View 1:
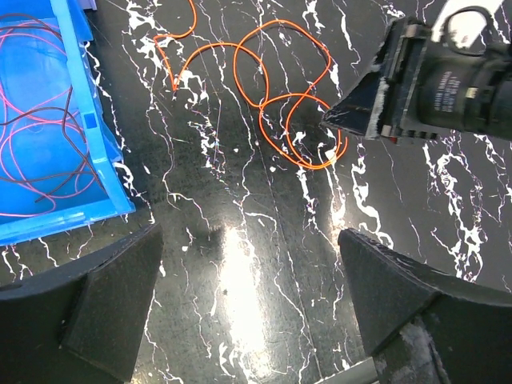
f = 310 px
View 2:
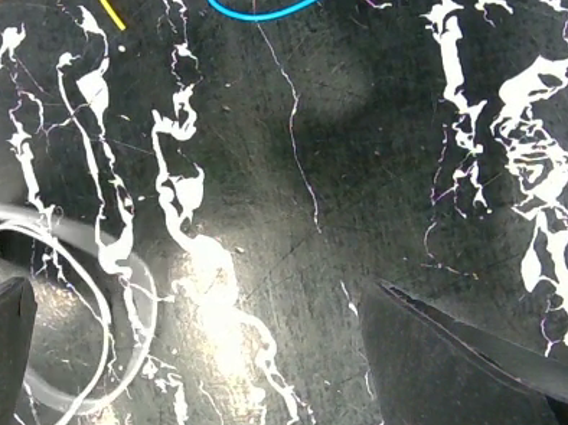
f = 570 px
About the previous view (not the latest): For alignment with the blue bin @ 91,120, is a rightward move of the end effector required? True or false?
false
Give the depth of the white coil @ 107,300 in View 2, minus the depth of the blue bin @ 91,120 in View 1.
4.8 cm
